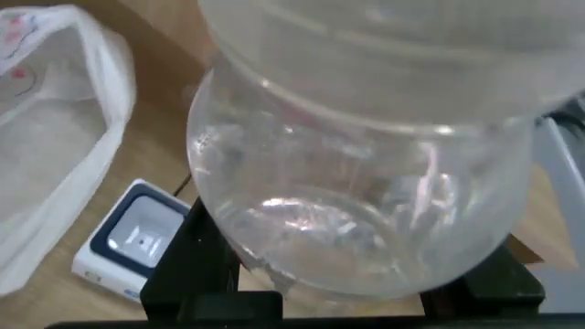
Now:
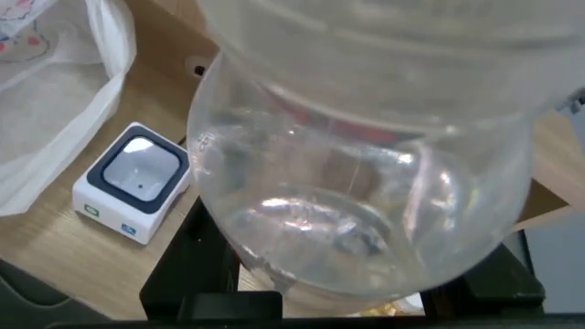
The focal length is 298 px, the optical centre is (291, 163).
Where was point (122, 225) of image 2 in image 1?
[126, 290]
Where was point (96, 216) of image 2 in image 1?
[97, 281]
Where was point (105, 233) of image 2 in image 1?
[105, 293]
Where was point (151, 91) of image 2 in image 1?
[147, 127]
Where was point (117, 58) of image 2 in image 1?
[117, 103]
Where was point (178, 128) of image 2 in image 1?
[176, 168]
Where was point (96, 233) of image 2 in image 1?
[96, 294]
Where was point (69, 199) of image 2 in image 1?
[66, 258]
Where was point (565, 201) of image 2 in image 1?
[541, 257]
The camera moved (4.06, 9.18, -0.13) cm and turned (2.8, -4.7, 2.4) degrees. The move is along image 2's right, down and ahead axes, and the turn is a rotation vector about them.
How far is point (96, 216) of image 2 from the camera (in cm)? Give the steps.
Same point in image 1: (97, 281)
Lens distortion: small
With the camera's turn undone = (97, 281) rotated by (-2.8, 4.7, -2.4) degrees = (132, 299)
Disparity in y = 299 − 216 = 83 px
Pixels from centre = 299 − 163 = 136 px
Depth = (focal length × move down − pixels from centre × move ahead) / disparity = (298 × 9.18 − 136 × (-0.13)) / 83 = (2735.64 − (-17.68)) / 83 = 2753.32 / 83 = 33.2 cm
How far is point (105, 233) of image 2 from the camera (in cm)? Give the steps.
Same point in image 1: (105, 293)
Lens distortion: small
With the camera's turn undone = (105, 293) rotated by (-2.8, 4.7, -2.4) degrees = (139, 311)
Disparity in y = 311 − 233 = 78 px
Pixels from centre = 311 − 163 = 148 px
Depth = (focal length × move down − pixels from centre × move ahead) / disparity = (298 × 9.18 − 148 × (-0.13)) / 78 = (2735.64 − (-19.24)) / 78 = 2754.88 / 78 = 35.3 cm
